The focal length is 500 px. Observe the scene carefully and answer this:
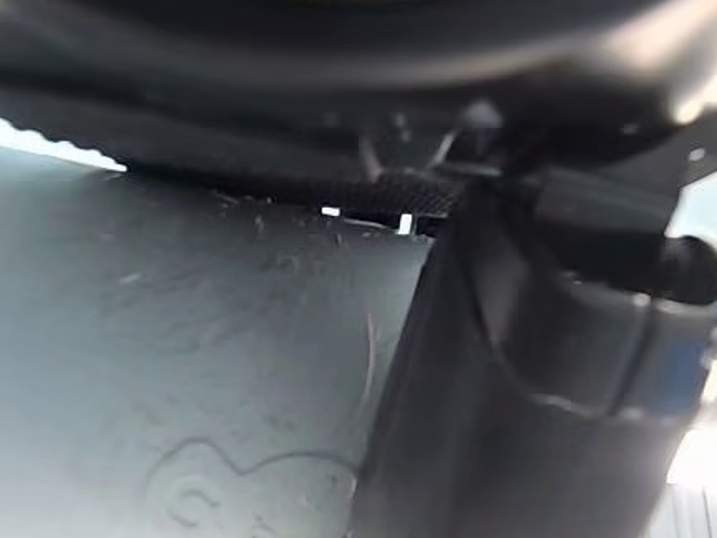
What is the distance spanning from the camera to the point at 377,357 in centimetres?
9.3

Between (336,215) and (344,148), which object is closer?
(344,148)

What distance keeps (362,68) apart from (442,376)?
3.9cm

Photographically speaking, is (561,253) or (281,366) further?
(281,366)

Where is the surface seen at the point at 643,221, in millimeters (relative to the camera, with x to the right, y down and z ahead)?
(35, -6, 62)

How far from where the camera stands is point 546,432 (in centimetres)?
6.1

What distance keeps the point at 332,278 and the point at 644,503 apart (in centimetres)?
6.2

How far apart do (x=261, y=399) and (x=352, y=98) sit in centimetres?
5.3

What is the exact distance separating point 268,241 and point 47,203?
3.5 centimetres

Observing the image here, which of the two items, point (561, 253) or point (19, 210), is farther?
point (19, 210)

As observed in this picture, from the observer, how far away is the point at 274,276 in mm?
94

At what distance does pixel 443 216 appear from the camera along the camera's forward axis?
9.4cm

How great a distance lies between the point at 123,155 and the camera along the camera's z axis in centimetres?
8.2

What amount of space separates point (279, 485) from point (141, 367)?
1.21 inches

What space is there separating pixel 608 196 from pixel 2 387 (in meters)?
0.089

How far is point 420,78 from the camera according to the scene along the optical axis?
56 millimetres

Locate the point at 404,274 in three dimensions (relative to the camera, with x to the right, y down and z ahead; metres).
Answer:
(0.009, 0.001, 0.098)

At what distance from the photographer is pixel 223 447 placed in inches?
3.34

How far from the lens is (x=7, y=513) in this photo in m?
0.079

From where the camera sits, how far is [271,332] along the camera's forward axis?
0.090 meters

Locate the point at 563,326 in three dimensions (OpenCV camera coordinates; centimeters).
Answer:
(2.4, 0.7, 5.7)
